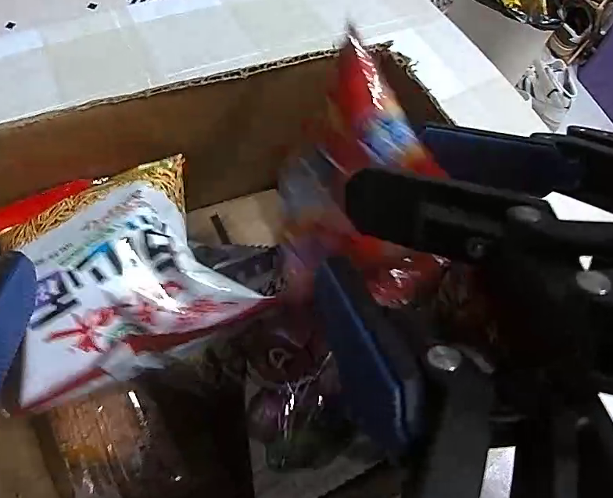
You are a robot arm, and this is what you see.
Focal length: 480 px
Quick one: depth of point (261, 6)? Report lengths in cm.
Approx. 39.2 cm.
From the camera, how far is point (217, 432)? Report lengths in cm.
Approx. 21.7 cm.
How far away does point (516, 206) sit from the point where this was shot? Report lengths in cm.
Approx. 10.2 cm.
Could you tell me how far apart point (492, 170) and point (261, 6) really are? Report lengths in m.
Approx. 0.328 m.
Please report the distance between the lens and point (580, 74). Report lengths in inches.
Approx. 59.1 in.
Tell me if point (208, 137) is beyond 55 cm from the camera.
No.
